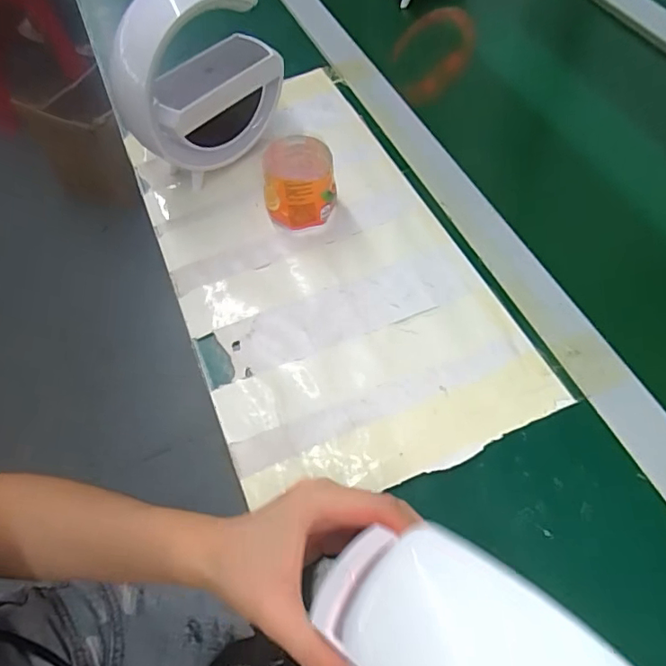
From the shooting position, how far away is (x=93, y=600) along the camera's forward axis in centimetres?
44.5

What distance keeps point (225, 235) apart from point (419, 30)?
0.43 meters

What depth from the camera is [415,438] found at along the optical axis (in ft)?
1.20

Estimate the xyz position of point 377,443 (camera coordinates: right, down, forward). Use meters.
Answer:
(0.031, 0.076, 0.363)

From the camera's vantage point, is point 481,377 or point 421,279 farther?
point 421,279

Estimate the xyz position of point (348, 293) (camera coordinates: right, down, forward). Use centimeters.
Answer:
(1.2, -3.3, 42.7)

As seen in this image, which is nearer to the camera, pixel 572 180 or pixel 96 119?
pixel 572 180

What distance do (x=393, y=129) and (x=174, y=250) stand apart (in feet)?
0.82

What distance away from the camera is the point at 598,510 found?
34.2cm

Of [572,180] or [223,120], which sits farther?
[572,180]

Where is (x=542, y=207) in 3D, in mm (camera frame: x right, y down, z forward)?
(258, -156, 648)

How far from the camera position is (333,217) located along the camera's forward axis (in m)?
0.47

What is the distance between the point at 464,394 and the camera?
0.38 m

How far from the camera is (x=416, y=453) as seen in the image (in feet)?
1.18

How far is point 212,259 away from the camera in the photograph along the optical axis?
0.45 metres

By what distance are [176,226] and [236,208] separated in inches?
2.27

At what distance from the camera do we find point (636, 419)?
1.217ft

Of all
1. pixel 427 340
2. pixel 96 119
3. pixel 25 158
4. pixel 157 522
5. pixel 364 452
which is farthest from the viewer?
pixel 25 158

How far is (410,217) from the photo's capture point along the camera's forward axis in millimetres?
465

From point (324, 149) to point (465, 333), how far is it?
0.641 feet

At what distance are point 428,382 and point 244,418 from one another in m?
0.14

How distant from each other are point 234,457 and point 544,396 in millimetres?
225

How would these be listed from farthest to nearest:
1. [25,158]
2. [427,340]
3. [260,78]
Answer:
1. [25,158]
2. [260,78]
3. [427,340]
